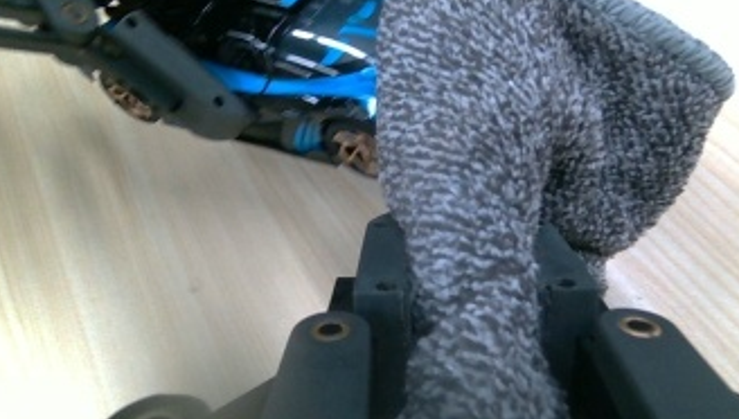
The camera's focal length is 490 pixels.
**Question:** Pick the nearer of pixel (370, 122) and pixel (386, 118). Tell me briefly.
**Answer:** Pretty sure it's pixel (386, 118).

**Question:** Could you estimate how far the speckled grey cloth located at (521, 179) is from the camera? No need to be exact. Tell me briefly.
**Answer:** Its depth is about 9 centimeters.

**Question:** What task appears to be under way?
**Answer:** Possibly wiping a toy car with a cloth

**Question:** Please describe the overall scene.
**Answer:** A dark gripper holds a fuzzy, speckled grey cloth above a pale wood-grain surface. Behind it, at the upper left, are a glossy black and blue object resembling a toy car with bronze-coloured wheels and a dark jointed mechanism.

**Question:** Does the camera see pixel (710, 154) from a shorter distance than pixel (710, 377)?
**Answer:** no

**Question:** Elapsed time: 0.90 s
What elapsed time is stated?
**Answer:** The stated elapsed time is 0.90 s.

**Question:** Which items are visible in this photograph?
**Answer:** A speckled grey cloth, dark gripper jaws, a glossy black and blue object with bronze-coloured wheels, a dark jointed mechanism and a pale wood-grain surface are visible.

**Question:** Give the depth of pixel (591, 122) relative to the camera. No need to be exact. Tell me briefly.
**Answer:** I'd estimate 10 centimeters.

